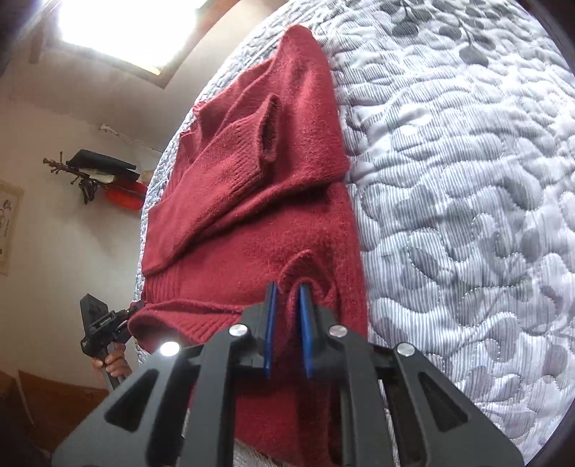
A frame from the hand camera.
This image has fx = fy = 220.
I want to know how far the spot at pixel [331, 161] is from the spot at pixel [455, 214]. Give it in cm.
7.5 cm
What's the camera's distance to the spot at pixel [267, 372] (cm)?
6.6 cm
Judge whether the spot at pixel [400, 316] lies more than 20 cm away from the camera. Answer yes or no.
no
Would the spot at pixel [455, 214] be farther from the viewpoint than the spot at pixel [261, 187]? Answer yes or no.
no
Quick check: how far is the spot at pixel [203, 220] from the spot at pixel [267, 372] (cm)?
18.4 cm
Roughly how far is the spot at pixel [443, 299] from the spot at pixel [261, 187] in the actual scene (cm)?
14.5 cm
